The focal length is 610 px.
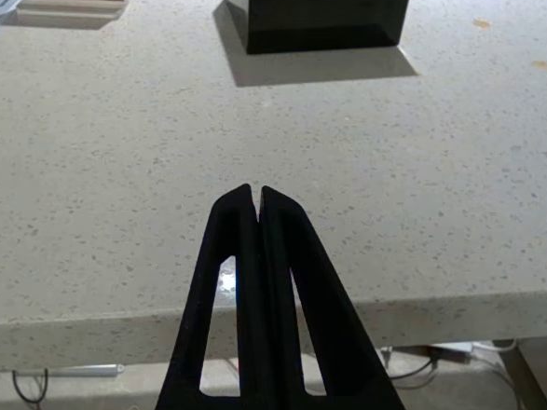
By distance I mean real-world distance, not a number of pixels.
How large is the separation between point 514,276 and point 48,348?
0.791 feet

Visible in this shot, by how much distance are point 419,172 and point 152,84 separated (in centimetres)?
21.1

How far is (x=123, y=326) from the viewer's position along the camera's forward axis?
283mm

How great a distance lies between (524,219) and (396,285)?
0.103 m

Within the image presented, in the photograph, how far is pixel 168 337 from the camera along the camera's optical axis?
0.289m

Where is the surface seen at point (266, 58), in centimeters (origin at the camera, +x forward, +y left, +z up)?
(51.1, 0.8, 12.2)

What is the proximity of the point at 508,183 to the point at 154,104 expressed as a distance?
245 millimetres

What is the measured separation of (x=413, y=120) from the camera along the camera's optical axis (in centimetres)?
44.7

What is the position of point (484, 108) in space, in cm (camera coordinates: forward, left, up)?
(46.7, -15.1, 7.1)

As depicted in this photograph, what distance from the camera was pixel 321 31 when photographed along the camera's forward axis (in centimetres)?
51.8

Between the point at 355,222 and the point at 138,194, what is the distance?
5.04 inches

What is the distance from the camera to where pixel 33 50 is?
497mm

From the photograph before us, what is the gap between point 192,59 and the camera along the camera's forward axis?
0.503m

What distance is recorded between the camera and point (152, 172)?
0.375 metres

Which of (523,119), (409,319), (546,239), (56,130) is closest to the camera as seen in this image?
(409,319)

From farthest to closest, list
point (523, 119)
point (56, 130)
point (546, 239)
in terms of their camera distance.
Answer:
point (523, 119) → point (56, 130) → point (546, 239)

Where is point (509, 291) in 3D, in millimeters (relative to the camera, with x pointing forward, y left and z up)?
(319, -117, -44)

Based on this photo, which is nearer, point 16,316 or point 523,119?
point 16,316

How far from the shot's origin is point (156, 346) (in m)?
0.290

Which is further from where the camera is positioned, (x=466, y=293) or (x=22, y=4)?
(x=22, y=4)

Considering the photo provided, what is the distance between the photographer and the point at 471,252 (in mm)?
341

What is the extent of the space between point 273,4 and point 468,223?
0.244 m
